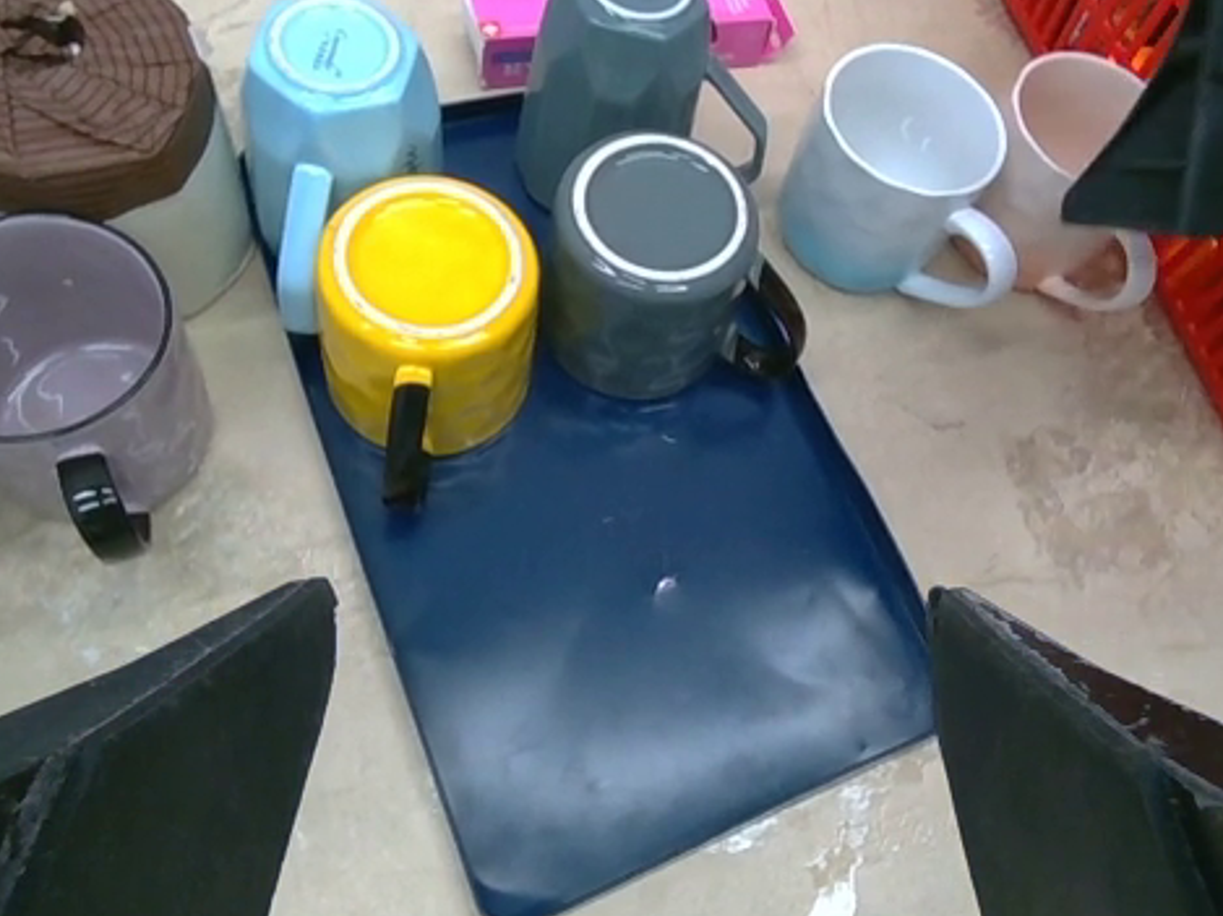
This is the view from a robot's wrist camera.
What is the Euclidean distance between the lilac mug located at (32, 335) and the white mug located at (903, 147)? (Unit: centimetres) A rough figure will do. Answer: 40 centimeters
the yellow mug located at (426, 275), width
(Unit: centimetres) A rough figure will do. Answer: 8 centimeters
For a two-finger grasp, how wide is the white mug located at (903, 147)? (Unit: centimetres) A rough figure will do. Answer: 10 centimeters
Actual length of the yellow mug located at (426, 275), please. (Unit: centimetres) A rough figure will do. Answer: 12 centimeters
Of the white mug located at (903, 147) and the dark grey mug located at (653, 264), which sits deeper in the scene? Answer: The white mug
